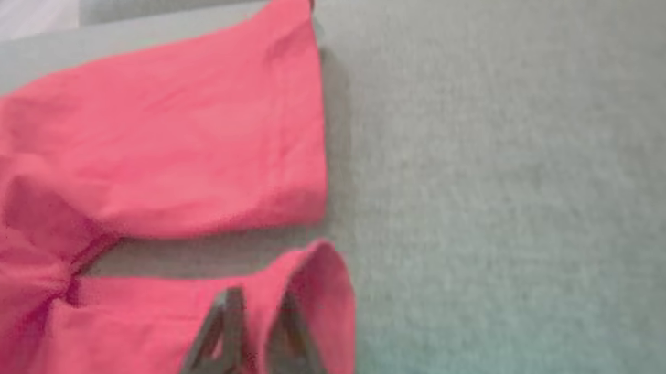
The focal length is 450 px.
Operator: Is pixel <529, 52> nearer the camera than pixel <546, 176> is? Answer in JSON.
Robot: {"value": false}
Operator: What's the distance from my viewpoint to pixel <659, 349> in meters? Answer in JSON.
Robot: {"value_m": 0.109}
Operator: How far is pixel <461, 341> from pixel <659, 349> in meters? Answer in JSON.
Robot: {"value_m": 0.042}
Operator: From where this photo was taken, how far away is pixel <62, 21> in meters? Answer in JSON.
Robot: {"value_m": 1.271}
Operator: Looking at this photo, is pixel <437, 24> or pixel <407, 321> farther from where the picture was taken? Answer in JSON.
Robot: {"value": "pixel <437, 24>"}
